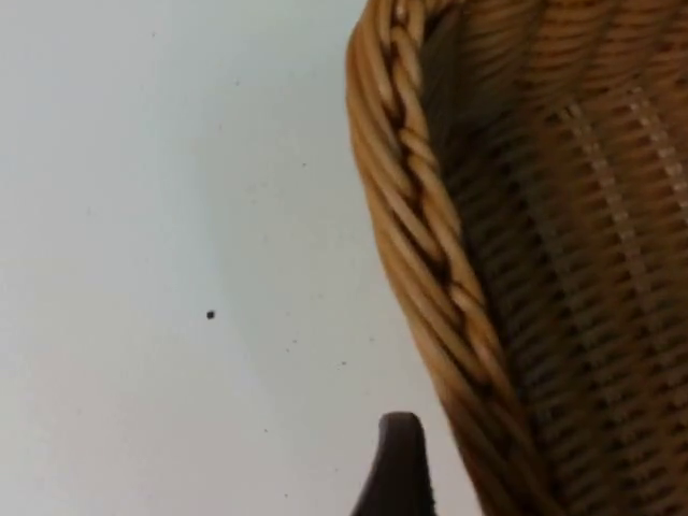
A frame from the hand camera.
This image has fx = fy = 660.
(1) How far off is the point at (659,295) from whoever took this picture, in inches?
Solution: 7.3 inches
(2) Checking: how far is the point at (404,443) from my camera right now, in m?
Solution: 0.103 metres
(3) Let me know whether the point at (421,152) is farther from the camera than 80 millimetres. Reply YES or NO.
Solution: YES
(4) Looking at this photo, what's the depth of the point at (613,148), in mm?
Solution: 188 millimetres
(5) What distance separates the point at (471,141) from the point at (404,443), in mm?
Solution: 103 millimetres
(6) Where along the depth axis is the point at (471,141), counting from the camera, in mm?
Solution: 181 millimetres
